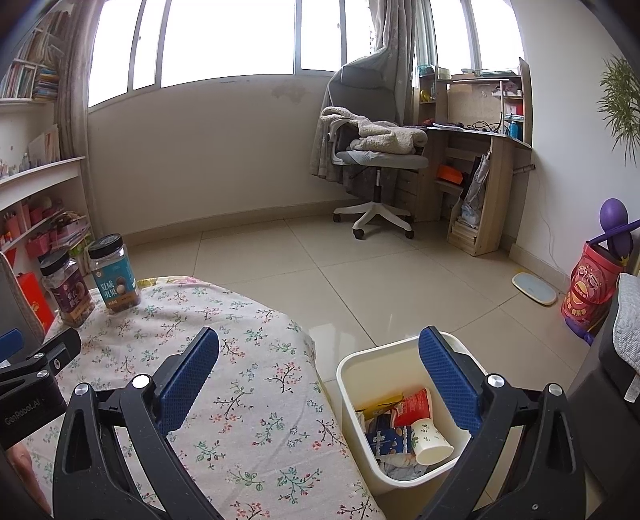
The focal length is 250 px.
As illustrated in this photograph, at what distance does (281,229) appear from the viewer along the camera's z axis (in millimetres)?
1566

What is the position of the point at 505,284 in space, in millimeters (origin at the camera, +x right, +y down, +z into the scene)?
(908, 111, 963)

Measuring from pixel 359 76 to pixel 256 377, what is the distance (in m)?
1.825

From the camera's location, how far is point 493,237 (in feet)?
4.029

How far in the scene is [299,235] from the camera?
4.839 ft

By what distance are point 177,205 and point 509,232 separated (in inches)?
86.52

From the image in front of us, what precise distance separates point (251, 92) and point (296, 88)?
311mm

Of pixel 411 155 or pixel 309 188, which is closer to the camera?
pixel 411 155

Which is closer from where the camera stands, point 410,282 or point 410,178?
point 410,282

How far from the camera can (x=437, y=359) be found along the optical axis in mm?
89

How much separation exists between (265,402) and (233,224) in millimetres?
1540

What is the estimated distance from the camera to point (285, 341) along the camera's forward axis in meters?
0.382

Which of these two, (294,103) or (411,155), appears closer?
(411,155)

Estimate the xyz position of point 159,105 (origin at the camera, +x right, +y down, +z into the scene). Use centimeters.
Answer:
(-103.2, -100.6, 109.3)

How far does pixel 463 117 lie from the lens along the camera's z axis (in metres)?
1.393

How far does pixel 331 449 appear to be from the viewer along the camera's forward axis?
0.222 m

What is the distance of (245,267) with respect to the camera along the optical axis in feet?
3.775

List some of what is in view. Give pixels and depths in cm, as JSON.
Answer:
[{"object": "white bin", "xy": [352, 368], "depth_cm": 35.0}]
